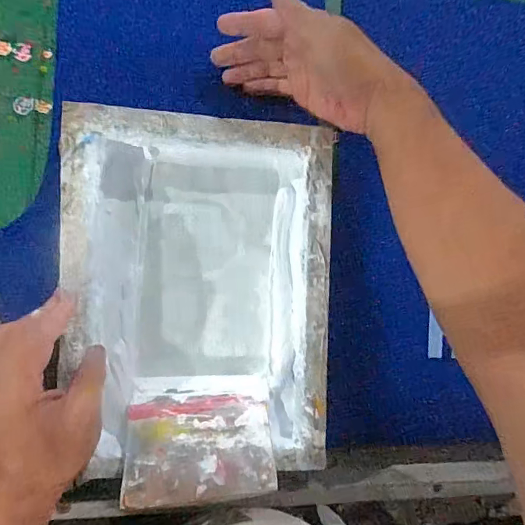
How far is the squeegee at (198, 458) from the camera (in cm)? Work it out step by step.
Opposite edges: (124, 456), (274, 456)
Real span ≈ 13.3 cm
Span in the image = 274 − 124 = 150 px
Focal length ≈ 440 px
Depth = focal length × real span ÷ span in the image = 440 × 13.3 ÷ 150 = 39.0 cm
